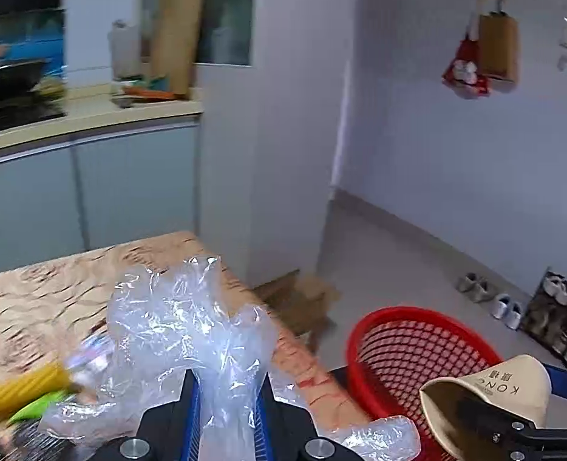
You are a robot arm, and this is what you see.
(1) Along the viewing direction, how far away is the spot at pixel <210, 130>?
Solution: 106.4 cm
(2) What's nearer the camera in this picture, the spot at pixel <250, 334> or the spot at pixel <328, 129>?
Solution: the spot at pixel <250, 334>
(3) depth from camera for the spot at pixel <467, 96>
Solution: 175.0 cm
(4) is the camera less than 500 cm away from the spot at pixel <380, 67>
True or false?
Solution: true
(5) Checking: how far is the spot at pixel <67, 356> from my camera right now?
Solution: 29.3 cm
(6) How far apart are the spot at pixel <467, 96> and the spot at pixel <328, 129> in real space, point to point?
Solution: 117.4 cm
